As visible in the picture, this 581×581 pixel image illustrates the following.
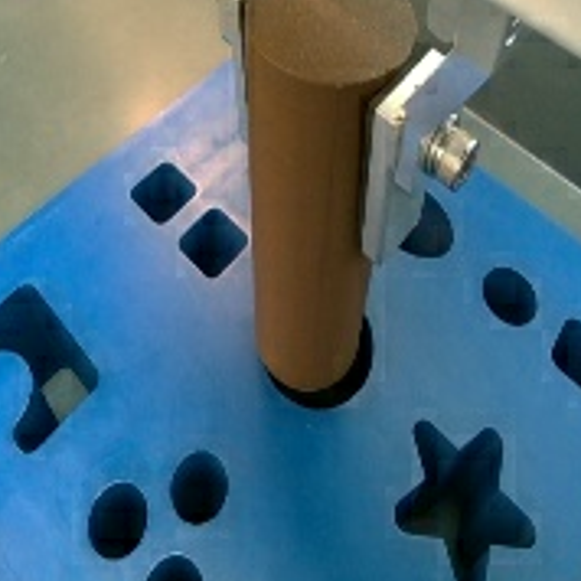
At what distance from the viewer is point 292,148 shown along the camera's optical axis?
0.11 metres

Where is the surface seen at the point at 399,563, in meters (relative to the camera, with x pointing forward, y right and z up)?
(0.161, 0.035, -0.065)

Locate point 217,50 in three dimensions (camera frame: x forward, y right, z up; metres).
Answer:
(0.365, -0.053, 0.130)

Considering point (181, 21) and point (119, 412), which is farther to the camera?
point (181, 21)

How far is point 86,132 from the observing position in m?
0.32

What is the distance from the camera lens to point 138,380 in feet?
0.61

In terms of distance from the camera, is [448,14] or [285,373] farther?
[285,373]

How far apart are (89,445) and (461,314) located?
14.5 centimetres

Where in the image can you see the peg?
(318,181)

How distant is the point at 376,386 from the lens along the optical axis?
0.19 meters

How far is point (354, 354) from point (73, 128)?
23.4 centimetres

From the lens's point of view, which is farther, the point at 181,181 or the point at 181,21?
the point at 181,21

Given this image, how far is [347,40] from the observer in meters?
0.11

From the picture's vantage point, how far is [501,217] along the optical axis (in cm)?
23.0

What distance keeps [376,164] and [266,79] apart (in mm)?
27

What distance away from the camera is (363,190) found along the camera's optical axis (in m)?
0.12

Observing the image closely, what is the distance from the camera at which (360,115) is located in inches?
4.24

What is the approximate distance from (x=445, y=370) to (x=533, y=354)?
0.121 feet
